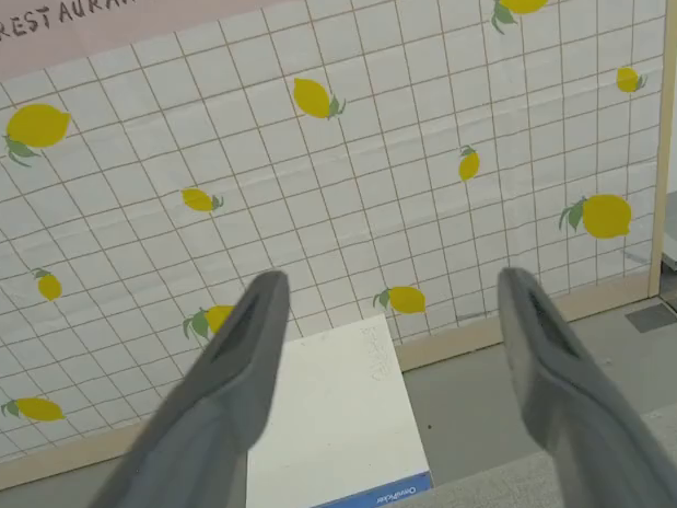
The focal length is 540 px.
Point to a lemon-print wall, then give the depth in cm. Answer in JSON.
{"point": [334, 169], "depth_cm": 71.7}
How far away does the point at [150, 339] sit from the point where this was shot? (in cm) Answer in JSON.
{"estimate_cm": 82.7}
